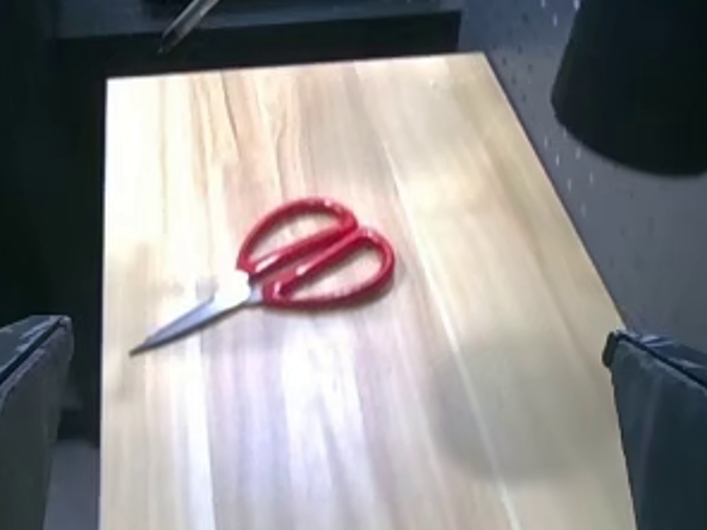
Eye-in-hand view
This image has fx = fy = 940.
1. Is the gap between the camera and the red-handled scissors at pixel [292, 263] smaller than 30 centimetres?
No.
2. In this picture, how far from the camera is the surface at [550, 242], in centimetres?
Looks like 59.6 centimetres.
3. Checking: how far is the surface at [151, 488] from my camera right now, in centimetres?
43.9 centimetres, roughly.
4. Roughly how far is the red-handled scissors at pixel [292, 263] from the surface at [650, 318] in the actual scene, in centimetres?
I get 20.2 centimetres.
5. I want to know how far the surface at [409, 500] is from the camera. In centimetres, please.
Around 44.9 centimetres.
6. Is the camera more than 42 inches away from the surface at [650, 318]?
No.
